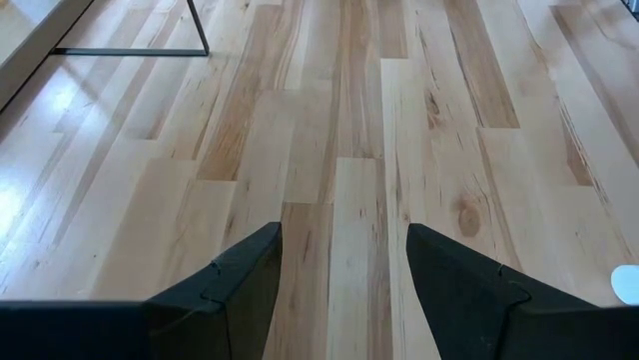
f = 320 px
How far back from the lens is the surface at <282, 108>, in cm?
33.3 centimeters, roughly.

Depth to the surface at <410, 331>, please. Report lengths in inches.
The depth is 8.6 inches.

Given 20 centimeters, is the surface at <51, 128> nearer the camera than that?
no

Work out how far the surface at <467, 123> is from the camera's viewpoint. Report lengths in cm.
Estimated at 31.4 centimeters.

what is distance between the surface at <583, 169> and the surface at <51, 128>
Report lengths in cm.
Best guess: 51.2 centimeters.

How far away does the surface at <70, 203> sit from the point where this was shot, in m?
0.279 meters from the camera.

